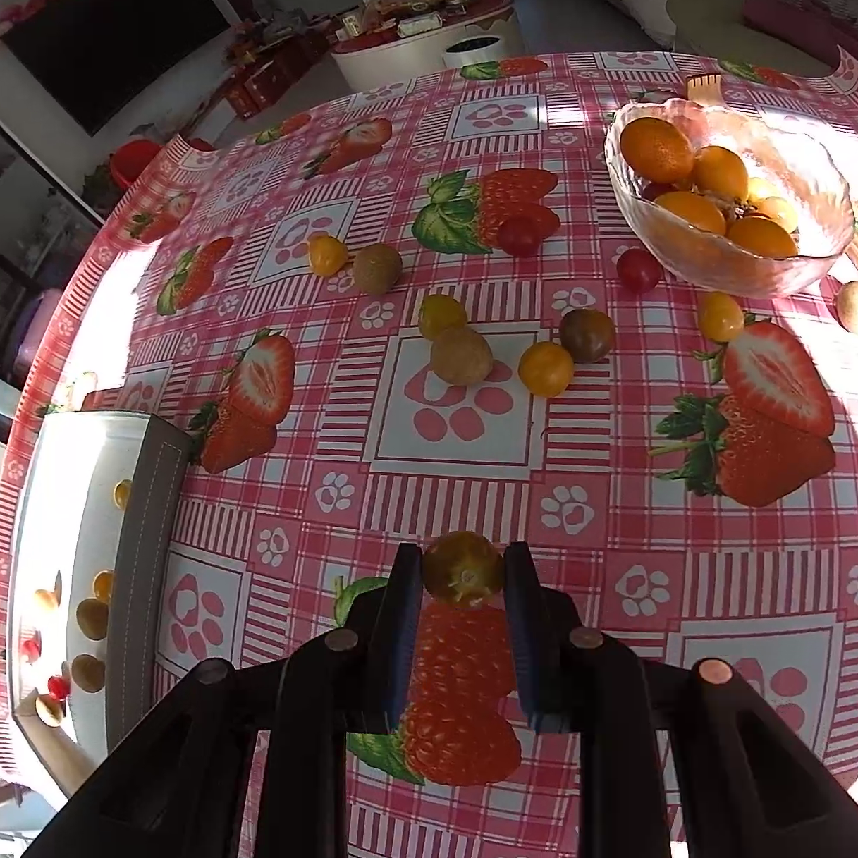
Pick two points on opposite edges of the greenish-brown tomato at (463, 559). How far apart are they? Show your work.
True span ~ 2.1 cm
Edges: (463, 531), (463, 604)
Apparent span = 604 - 531 = 73 px
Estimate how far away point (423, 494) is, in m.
0.170
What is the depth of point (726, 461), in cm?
14.1
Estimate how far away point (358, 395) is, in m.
0.195
